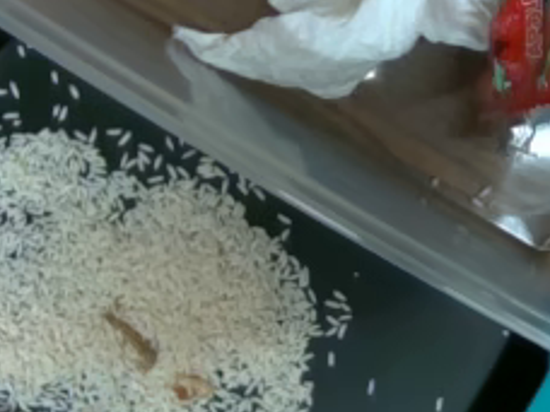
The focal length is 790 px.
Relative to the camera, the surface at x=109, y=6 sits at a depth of 0.336 m.
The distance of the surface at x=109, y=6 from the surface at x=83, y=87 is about 0.037 m.
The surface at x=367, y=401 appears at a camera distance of 0.346 m.
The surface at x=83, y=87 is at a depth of 0.350 m.
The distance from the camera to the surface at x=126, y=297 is 0.358 m.
